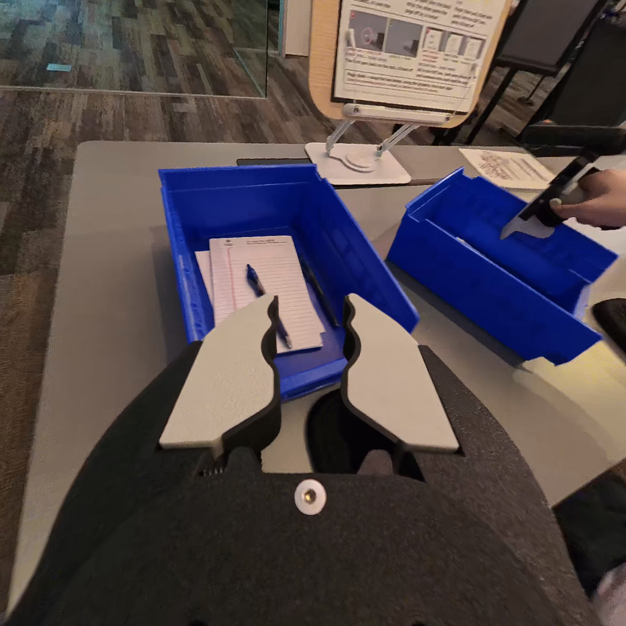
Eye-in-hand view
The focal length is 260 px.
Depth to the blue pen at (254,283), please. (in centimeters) 36.2cm
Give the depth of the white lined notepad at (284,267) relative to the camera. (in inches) 15.5in
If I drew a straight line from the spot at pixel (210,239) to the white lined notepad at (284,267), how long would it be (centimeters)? 12.1cm
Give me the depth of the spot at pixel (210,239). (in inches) 15.6in
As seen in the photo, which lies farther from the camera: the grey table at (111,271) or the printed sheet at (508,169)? The printed sheet
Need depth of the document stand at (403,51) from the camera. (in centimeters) 41.7cm
